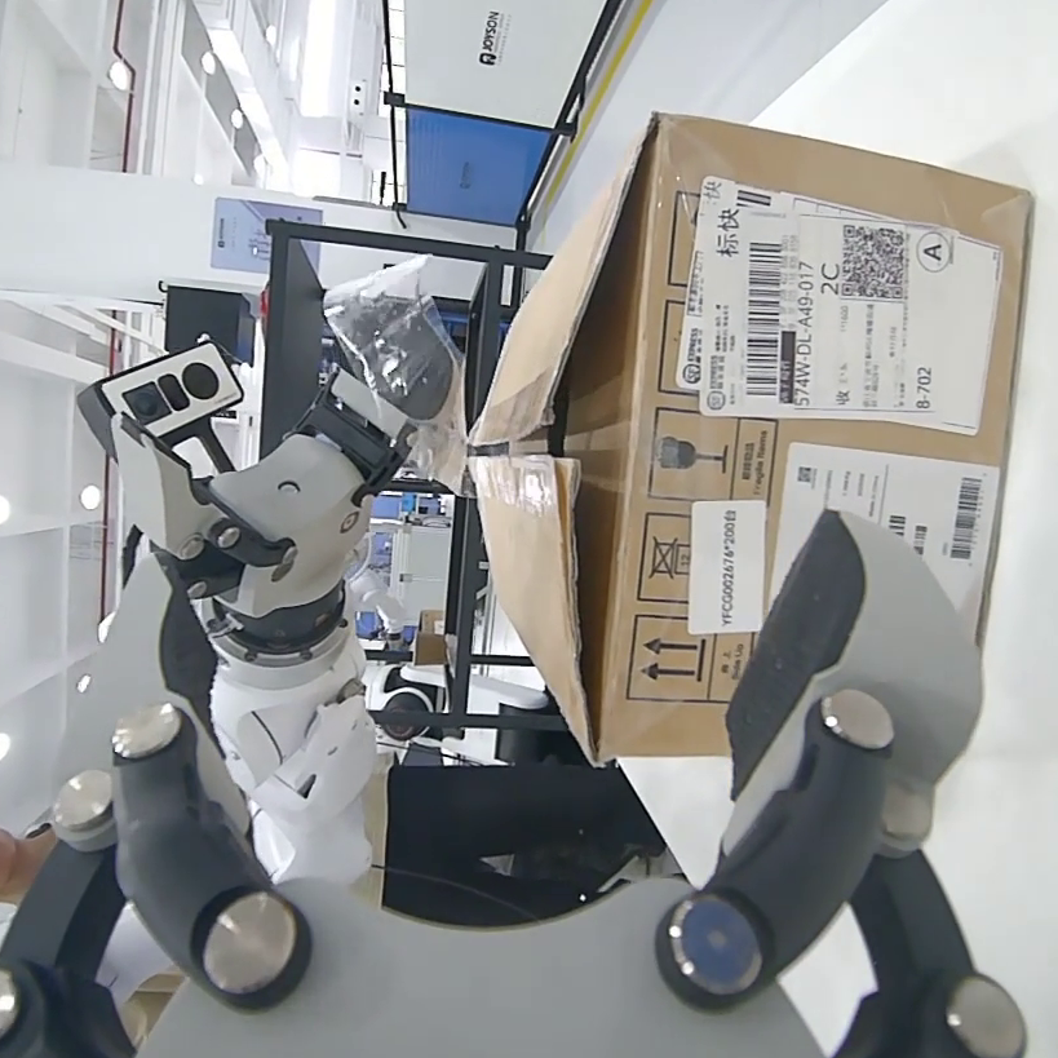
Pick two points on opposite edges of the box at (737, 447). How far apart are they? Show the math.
True size ≈ 23.4 cm
Edge pixels: (697, 754), (779, 135)
Apparent size = √((779 - 697)² + (754 - 135)²) = 624 px
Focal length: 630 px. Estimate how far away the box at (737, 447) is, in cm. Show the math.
Distance = focal length · true size / apparent size = 630 · 23.4 / 624 = 23.6 cm
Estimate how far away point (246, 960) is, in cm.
5.4
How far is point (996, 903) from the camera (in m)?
0.231
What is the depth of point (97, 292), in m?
3.678
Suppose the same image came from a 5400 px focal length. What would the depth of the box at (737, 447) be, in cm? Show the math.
Distance = focal length · true size / apparent size = 5400 · 23.4 / 624 = 202.5 cm
